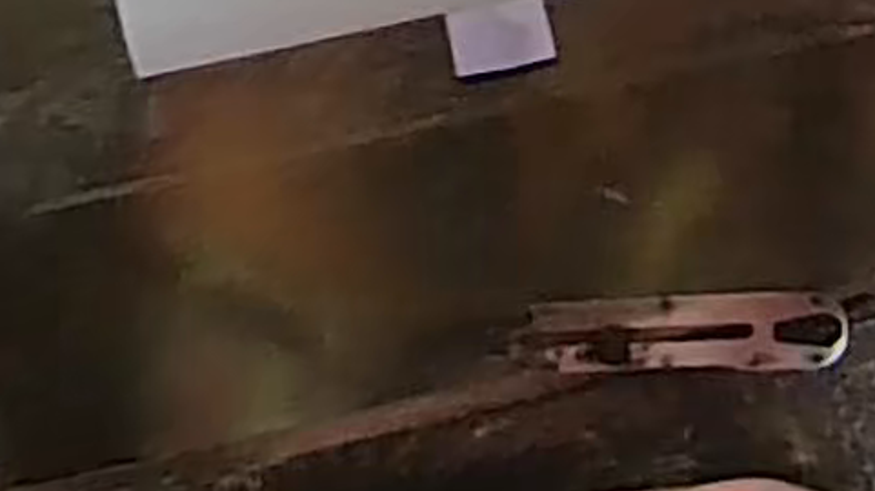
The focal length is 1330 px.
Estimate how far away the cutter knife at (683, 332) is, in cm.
53.0
